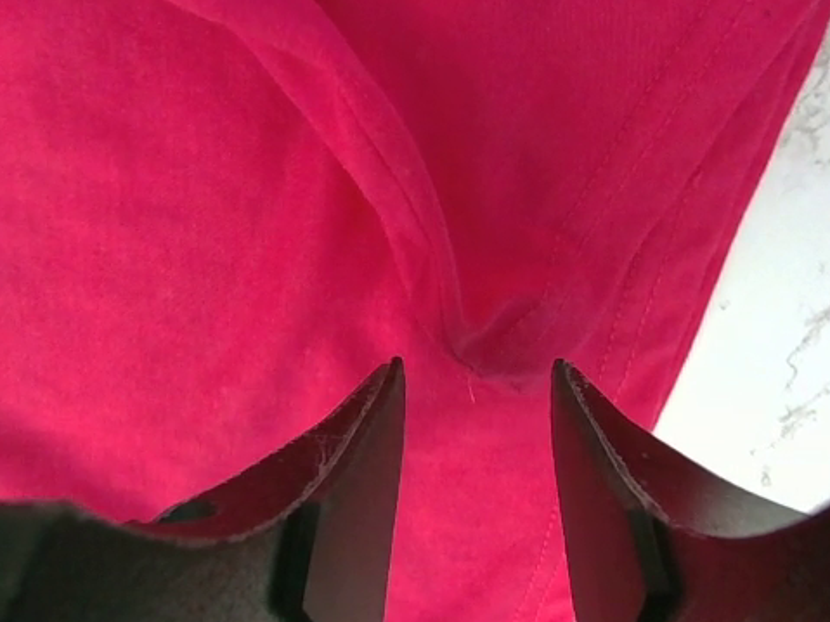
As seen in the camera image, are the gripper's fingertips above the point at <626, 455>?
yes
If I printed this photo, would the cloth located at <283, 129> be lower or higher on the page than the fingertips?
higher
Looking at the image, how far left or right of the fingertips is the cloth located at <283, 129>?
left: 3.9 cm
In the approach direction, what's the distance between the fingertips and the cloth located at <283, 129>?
3.3 cm
